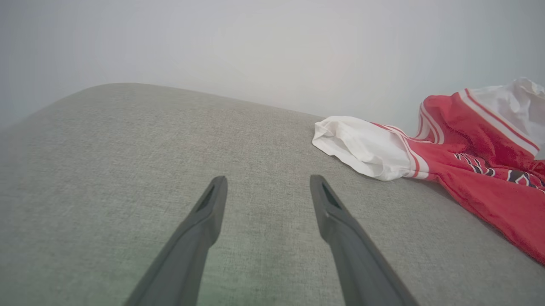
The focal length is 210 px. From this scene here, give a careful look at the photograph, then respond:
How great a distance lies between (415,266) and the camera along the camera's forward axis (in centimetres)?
15.9

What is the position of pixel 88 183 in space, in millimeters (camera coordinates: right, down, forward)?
(-158, 19, 173)

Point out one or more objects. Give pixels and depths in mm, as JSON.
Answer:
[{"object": "garment", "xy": [446, 148], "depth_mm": 266}, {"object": "pale wall", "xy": [256, 42], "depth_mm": 447}]

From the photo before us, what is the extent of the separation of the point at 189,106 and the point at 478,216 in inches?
15.38

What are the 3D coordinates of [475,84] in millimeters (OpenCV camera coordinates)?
(516, -195, 497)

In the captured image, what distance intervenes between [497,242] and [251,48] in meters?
0.502

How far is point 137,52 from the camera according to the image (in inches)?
18.18

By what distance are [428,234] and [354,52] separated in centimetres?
41.7

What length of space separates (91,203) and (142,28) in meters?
0.440

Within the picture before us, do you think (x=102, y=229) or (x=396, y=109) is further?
(x=396, y=109)

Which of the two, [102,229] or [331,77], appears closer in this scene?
[102,229]

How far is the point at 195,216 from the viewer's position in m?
0.079

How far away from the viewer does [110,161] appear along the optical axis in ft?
0.642

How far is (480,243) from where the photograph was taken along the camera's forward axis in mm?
188

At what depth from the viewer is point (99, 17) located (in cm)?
41.4

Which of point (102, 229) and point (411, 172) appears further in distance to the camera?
point (411, 172)

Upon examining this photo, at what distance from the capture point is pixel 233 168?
8.28 inches

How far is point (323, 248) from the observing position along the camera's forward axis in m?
0.158
